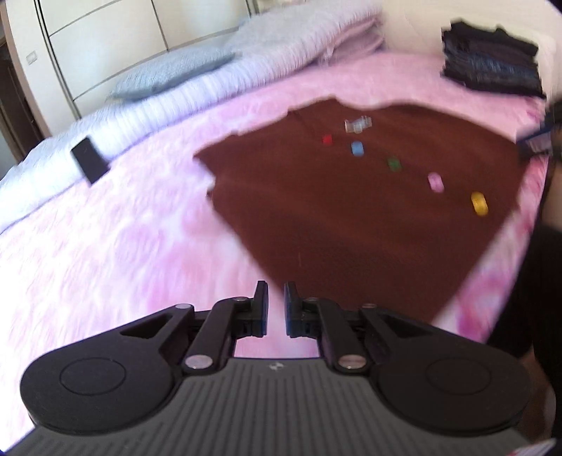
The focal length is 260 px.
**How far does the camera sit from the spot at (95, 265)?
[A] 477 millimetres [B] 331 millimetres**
B

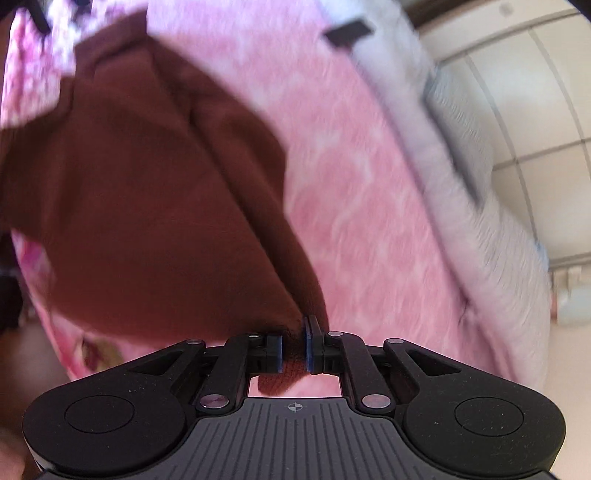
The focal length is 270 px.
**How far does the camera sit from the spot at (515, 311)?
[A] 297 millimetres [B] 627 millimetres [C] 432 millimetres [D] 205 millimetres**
B

